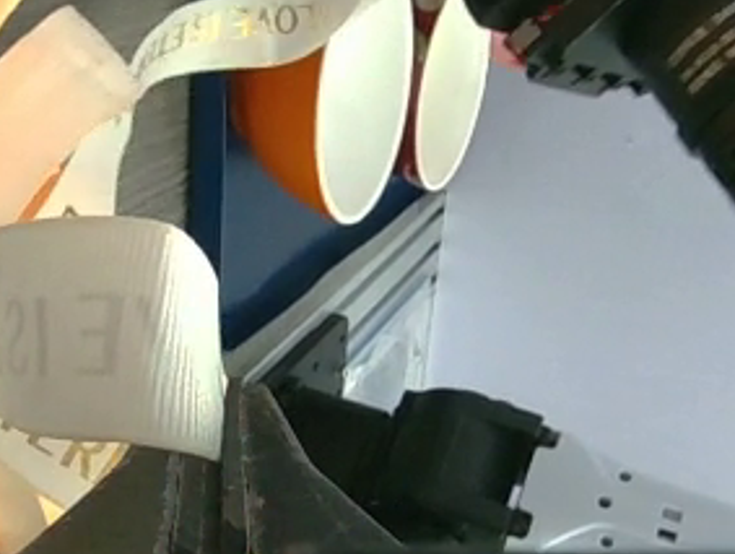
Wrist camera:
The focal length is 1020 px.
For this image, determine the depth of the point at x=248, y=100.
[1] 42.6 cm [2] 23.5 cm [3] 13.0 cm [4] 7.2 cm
[1] 42.6 cm

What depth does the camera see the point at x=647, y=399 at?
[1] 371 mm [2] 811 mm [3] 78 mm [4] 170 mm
[2] 811 mm

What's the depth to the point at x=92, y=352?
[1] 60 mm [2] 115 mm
[2] 115 mm

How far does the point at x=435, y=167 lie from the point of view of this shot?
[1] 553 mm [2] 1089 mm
[1] 553 mm

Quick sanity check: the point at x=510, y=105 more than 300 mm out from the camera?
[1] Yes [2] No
[1] Yes

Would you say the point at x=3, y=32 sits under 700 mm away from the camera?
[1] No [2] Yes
[2] Yes

